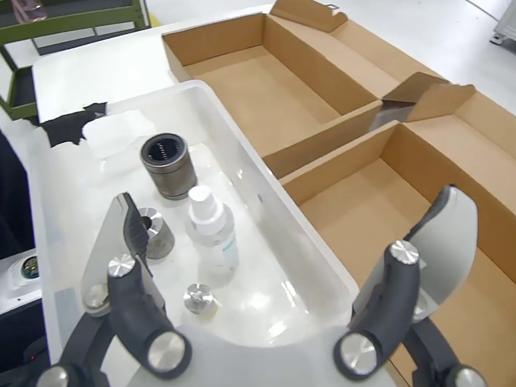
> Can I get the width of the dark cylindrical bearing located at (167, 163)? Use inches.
around 1.9 in
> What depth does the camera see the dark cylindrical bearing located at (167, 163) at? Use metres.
around 0.272 m
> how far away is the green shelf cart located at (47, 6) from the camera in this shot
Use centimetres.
around 103.8 cm
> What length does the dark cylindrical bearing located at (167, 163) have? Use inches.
around 3.1 in
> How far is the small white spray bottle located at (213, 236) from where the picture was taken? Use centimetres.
around 20.3 cm
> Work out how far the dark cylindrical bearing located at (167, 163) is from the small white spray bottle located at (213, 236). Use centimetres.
around 11.3 cm
